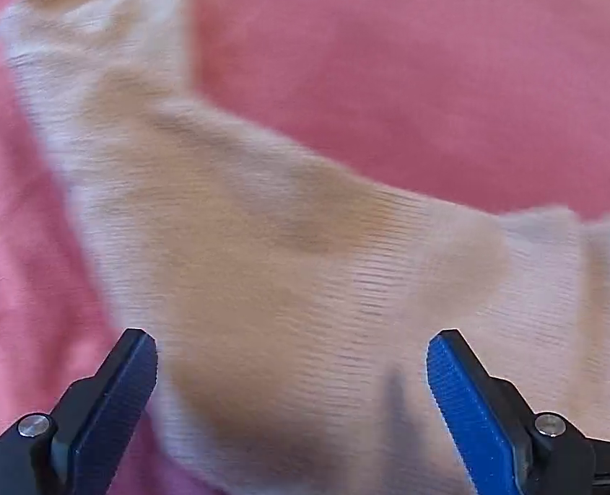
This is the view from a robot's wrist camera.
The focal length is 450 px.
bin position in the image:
No bin in view
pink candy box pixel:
No pink candy box visible
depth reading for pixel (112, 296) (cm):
14
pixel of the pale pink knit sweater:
(306, 247)
